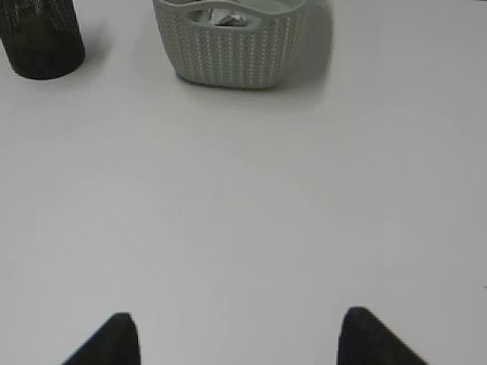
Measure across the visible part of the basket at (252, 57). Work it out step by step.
Real size ≈ 13.0 cm
Opposite edges: (163, 44), (300, 44)
Apparent size = 300 - 163 = 137 px
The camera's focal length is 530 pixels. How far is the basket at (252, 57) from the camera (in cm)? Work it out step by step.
Distance = focal length * real size / apparent size = 530 * 13.0 / 137 = 50.3 cm
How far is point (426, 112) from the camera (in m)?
0.51
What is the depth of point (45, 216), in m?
0.43
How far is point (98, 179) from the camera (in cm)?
45.4
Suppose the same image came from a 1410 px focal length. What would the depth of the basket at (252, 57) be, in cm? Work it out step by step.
Distance = focal length * real size / apparent size = 1410 * 13.0 / 137 = 133.8 cm
